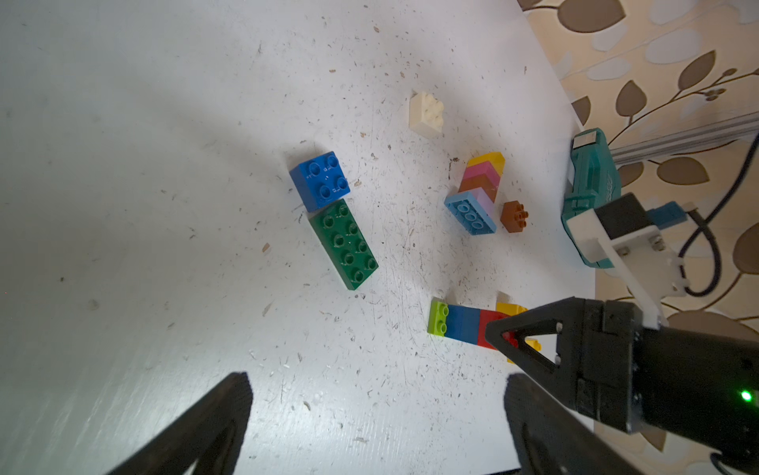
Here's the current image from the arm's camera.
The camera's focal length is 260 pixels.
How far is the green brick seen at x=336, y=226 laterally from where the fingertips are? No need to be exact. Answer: Left: 3cm
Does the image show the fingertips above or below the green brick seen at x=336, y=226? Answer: Below
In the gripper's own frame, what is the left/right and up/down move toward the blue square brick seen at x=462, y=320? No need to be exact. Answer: Right: 9cm, down: 10cm
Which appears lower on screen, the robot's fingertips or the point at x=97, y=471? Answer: The point at x=97, y=471
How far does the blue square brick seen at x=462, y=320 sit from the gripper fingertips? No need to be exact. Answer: Approx. 20cm
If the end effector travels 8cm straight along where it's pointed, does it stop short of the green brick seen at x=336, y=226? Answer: Yes
